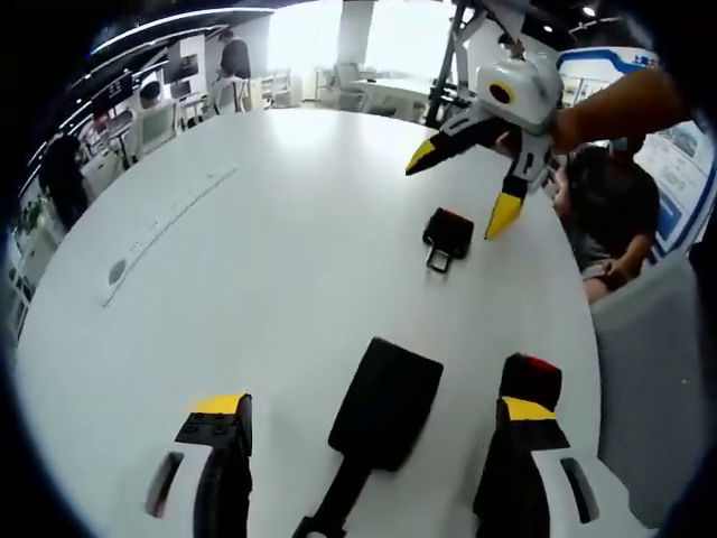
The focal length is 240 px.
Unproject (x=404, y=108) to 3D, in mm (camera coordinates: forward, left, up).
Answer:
(1807, -349, 1699)

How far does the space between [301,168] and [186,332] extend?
270 millimetres

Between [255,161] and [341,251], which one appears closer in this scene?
[341,251]

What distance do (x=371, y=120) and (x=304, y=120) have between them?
17.8 cm

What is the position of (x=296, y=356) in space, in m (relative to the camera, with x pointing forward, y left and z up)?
(0.158, 0.052, -0.052)

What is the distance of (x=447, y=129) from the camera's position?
0.714 ft

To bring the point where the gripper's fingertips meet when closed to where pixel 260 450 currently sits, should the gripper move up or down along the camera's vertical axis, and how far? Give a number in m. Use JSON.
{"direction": "down", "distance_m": 0.050}

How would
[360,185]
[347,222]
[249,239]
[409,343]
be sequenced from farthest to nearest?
[360,185] → [347,222] → [249,239] → [409,343]

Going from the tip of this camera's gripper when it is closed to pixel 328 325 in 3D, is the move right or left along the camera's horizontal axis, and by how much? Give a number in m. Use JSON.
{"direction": "left", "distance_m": 0.034}

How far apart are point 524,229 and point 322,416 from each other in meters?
0.349

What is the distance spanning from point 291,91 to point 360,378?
436.8cm

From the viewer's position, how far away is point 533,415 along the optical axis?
7.1 cm

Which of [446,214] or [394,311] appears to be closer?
[394,311]

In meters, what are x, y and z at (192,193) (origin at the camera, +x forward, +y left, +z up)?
(0.264, 0.267, 0.137)

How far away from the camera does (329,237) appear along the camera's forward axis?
0.753 ft

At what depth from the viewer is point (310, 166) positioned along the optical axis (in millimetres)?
317

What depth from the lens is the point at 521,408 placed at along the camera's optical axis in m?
0.078

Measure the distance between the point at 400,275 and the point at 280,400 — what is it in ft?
0.470

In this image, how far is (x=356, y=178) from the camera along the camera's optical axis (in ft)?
0.999

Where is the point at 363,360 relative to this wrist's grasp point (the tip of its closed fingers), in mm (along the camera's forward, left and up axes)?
(16, 7, 15)

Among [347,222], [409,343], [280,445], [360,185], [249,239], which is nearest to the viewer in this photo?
[280,445]

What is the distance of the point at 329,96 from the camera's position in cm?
289.0

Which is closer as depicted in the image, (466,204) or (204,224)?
(204,224)

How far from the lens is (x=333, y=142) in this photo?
15.14 inches

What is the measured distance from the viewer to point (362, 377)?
0.413 feet

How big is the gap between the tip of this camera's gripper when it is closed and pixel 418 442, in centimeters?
5.8

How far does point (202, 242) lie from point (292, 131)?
36.0 centimetres
